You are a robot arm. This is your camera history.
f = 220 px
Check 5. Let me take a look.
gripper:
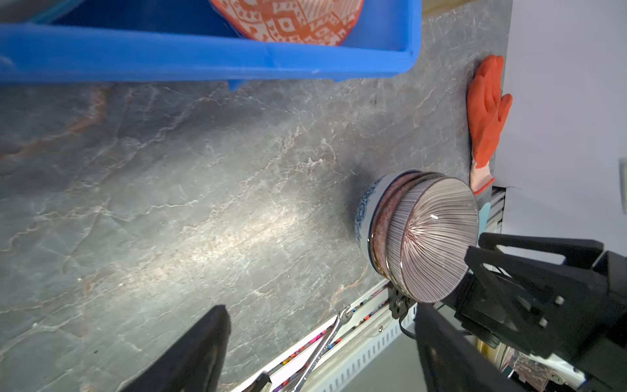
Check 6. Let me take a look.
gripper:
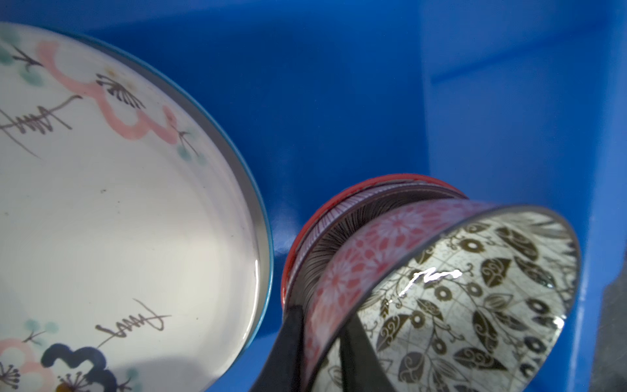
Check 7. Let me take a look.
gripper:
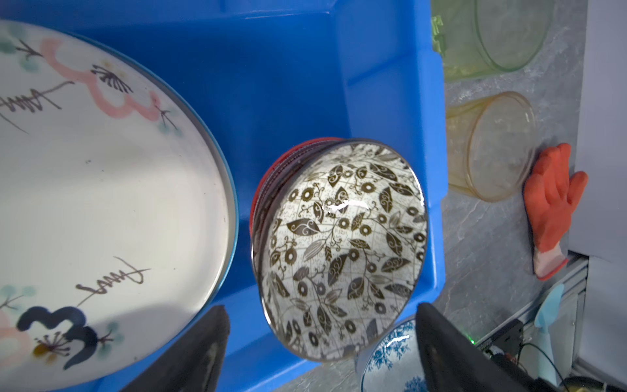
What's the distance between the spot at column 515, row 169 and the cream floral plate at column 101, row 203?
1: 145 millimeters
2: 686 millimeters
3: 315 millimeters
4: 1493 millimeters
3

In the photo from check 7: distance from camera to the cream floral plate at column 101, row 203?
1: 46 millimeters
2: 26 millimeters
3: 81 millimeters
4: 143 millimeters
4

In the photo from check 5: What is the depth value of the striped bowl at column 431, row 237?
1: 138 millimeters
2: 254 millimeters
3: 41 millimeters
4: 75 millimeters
2

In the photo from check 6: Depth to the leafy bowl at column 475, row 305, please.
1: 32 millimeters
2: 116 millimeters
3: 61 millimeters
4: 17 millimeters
2

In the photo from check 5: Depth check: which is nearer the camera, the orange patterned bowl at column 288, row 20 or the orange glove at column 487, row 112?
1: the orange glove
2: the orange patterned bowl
2

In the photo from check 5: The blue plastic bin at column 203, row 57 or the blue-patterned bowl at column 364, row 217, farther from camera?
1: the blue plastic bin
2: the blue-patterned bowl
2

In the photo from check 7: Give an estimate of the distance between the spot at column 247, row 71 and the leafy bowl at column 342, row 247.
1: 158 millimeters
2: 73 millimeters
1

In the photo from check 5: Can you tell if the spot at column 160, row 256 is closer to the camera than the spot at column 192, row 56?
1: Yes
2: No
2

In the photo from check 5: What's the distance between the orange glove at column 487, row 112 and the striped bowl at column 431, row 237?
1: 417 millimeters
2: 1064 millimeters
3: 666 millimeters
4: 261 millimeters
4

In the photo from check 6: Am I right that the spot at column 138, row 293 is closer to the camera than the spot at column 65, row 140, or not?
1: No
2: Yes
1

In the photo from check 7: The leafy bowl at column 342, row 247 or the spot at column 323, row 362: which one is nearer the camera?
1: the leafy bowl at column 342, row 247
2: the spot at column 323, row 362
2

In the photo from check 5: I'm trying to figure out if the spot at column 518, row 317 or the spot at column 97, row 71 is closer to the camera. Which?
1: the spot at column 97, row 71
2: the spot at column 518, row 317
1

